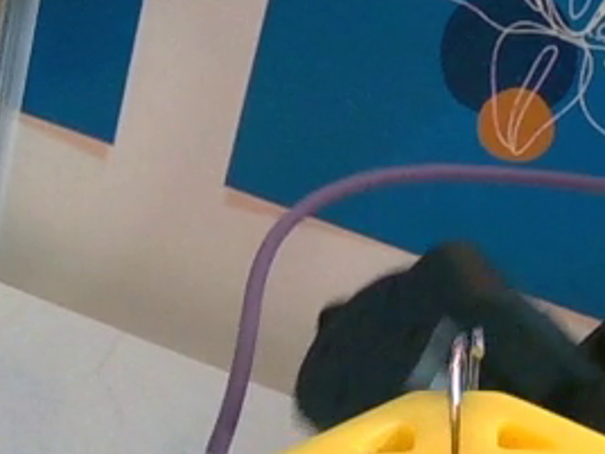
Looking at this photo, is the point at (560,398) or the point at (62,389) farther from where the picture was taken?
point at (62,389)

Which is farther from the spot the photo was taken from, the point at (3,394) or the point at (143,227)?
point at (143,227)

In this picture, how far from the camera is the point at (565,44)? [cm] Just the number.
66.2

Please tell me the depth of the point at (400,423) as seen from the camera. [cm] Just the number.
8.6

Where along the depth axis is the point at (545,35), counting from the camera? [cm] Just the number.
66.5

